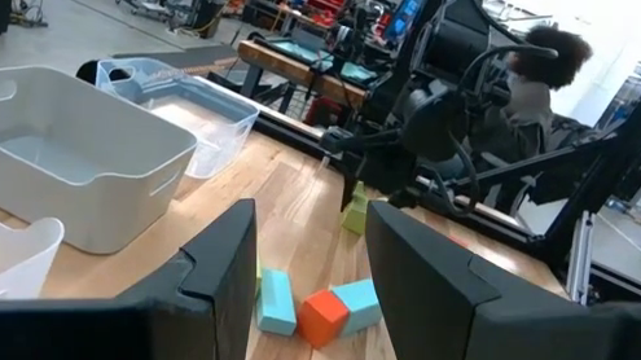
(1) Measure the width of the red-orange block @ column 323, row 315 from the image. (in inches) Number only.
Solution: 1.7
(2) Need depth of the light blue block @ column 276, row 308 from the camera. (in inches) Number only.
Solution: 13.5
